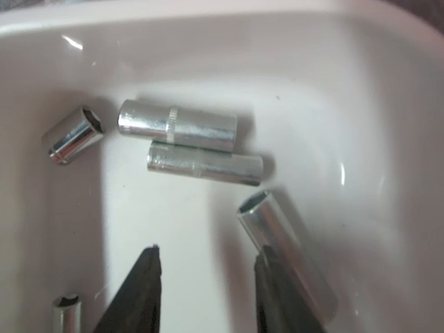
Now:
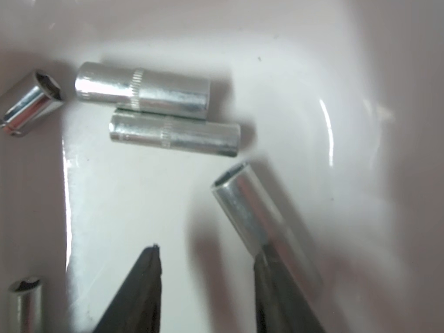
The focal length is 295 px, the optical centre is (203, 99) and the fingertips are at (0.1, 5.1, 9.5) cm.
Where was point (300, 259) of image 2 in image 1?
[316, 279]
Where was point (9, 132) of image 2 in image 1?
[57, 161]
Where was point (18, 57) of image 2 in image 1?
[65, 94]
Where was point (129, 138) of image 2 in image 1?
[164, 168]
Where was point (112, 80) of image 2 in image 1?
[151, 117]
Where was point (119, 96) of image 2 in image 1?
[157, 131]
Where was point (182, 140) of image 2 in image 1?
[211, 171]
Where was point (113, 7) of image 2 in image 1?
[155, 55]
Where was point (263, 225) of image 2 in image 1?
[284, 248]
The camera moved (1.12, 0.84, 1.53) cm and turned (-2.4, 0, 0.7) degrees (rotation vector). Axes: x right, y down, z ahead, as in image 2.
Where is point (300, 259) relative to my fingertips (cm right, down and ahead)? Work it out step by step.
Same point in image 1: (316, 279)
Lens distortion: small
Without the rotation = (316, 279) rotated by (2.4, 0, -0.7) degrees = (315, 261)
Shift in x = 315 - 300 = 15 px
Pixels from centre = 315 - 203 = 112 px
Depth = (focal length * move right - pixels from centre * move ahead) / shift = (295 * 1.12 - 112 * 1.53) / 15 = (330.4 - 171.36) / 15 = 159.04 / 15 = 10.6 cm
Right of the camera ~ 3.5 cm
Down from the camera ~ 5.4 cm
Offset = (right, down, depth) - fingertips = (3.5, 5.4, 10.6) - (0.1, 5.1, 9.5) = (3.4, 0.3, 1.1) cm
Between the fingers? maybe
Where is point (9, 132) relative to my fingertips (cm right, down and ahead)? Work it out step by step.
Same point in image 1: (57, 161)
Lens distortion: small
Without the rotation = (57, 161) rotated by (2.4, 0, -0.7) degrees = (59, 150)
Shift in x = 59 - 9 = 50 px
Pixels from centre = 59 - 203 = -144 px
Depth = (focal length * move right - pixels from centre * move ahead) / shift = (295 * 1.12 - (-144) * 1.53) / 50 = (330.4 - (-220.32)) / 50 = 550.72 / 50 = 11.0 cm
Right of the camera = (x - centre x) * depth / focal length = (9 - 203) * 11.0 / 295 = -7.2 cm
Down from the camera = (y - centre y) * depth / focal length = (132 - 99) * 11.0 / 295 = 1.2 cm
Offset = (right, down, depth) - fingertips = (-7.2, 1.2, 11.0) - (0.1, 5.1, 9.5) = (-7.3, -3.9, 1.5) cm
Between the fingers? no
